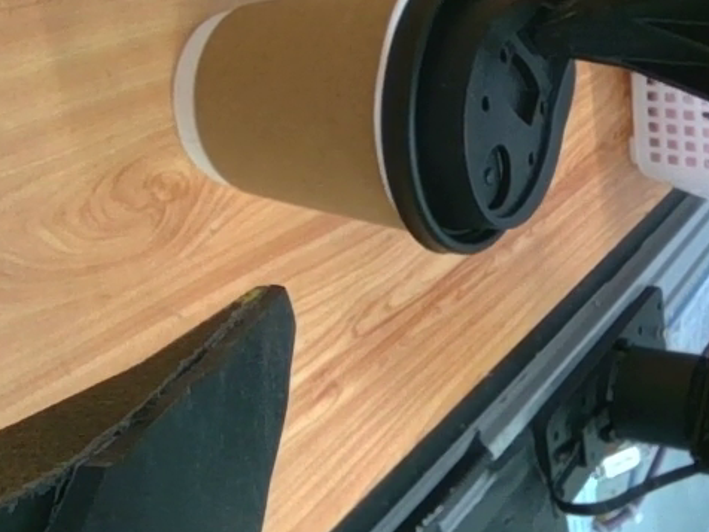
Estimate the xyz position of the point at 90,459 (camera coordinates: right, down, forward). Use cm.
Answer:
(-2.2, 1.6, 8.7)

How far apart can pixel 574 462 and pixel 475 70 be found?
1.254 ft

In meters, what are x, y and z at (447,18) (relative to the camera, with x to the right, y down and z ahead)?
(0.026, -0.069, 0.266)

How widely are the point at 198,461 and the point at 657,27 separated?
0.645 ft

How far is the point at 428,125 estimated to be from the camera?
265mm

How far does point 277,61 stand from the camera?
0.955ft

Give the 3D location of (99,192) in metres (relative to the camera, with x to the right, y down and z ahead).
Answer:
(-0.075, -0.023, 0.306)

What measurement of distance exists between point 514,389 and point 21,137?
13.19 inches

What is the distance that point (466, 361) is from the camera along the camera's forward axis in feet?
1.631

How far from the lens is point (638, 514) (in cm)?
70.3

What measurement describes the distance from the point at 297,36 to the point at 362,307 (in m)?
0.158

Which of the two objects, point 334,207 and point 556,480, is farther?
point 556,480

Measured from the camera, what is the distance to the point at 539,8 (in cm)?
27.6

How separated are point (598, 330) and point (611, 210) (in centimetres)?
8.3

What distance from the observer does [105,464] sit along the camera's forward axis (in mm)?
87

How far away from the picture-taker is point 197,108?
0.318 m

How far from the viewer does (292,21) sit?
0.965ft

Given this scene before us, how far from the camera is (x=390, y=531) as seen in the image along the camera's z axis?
0.457 metres
